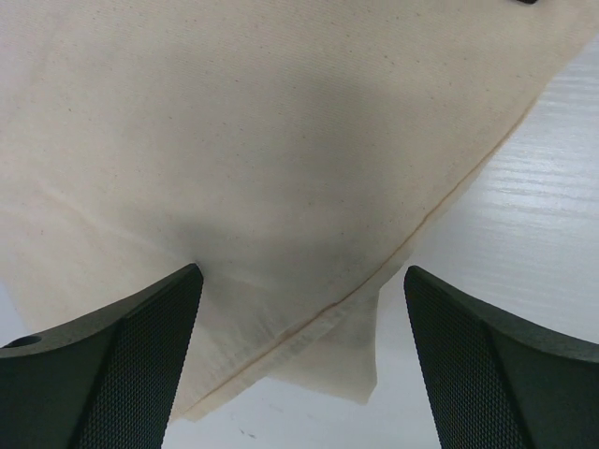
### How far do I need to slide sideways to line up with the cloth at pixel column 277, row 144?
Left: 1.2 cm.

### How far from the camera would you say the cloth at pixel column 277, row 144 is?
About 16.3 cm.

